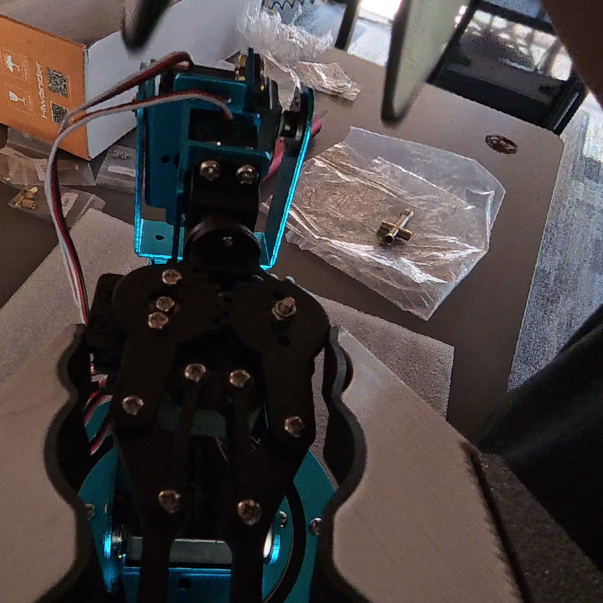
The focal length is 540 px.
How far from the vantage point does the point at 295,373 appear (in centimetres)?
12.6

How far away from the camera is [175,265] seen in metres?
0.136

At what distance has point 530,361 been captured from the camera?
6.836ft

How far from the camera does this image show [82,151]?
435 millimetres

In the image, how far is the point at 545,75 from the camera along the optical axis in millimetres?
2371

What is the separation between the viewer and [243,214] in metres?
0.155

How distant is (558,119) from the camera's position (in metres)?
2.325

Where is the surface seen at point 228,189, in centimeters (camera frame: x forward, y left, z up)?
(15.5, 2.2, 3.0)

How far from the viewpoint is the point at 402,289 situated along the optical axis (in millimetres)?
429

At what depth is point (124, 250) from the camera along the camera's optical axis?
1.244 ft
